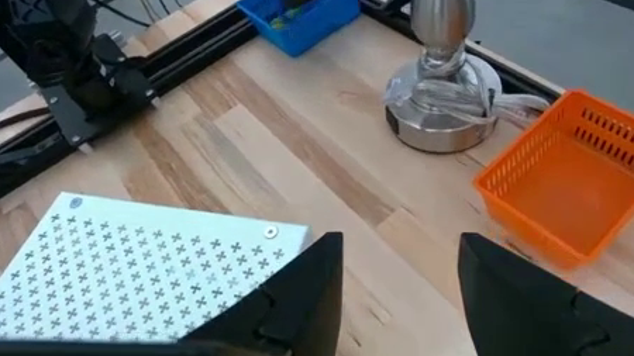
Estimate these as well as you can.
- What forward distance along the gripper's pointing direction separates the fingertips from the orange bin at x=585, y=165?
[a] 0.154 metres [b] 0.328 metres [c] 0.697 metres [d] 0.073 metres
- [b] 0.328 metres
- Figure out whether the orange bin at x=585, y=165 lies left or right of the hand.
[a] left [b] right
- [b] right
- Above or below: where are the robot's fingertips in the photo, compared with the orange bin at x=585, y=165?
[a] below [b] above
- [a] below
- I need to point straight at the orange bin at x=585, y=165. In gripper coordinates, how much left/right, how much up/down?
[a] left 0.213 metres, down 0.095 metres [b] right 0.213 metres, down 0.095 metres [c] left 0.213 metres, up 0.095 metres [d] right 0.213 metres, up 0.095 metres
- [b] right 0.213 metres, down 0.095 metres
